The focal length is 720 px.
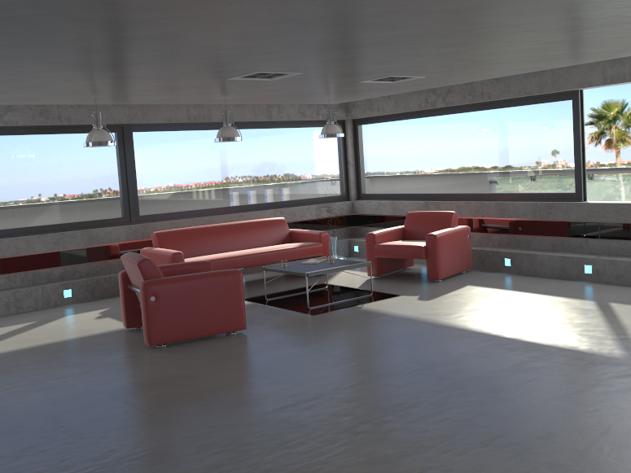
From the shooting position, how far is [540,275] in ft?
31.9

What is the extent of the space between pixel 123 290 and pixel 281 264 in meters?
2.22

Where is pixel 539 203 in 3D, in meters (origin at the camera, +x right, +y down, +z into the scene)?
(3.14, -0.46, 10.03)

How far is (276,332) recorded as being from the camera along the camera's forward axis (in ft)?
24.5

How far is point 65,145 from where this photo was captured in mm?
10300

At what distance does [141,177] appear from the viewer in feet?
36.1

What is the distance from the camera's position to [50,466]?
4.41 meters

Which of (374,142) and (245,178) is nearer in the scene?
(245,178)

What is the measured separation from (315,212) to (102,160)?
3877mm

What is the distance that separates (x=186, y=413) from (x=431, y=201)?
24.1 feet

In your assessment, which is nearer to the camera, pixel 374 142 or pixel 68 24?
pixel 68 24

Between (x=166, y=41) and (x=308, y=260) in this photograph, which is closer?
(x=166, y=41)

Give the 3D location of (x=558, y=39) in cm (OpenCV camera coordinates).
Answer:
(209, -169, 613)

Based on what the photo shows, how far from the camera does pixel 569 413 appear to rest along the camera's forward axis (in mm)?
4661

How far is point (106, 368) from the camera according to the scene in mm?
6549

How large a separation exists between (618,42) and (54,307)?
7.60 meters

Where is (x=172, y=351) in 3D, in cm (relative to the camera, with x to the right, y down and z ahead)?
(-138, 110, 700)

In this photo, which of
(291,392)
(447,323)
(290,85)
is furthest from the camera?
(290,85)

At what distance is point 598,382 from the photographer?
5.24 metres

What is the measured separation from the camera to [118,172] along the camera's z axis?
10.8 m

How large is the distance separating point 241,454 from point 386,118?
897 centimetres

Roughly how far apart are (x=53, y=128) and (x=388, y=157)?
5.56 metres

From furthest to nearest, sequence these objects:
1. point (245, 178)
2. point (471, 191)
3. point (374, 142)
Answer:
1. point (374, 142)
2. point (245, 178)
3. point (471, 191)
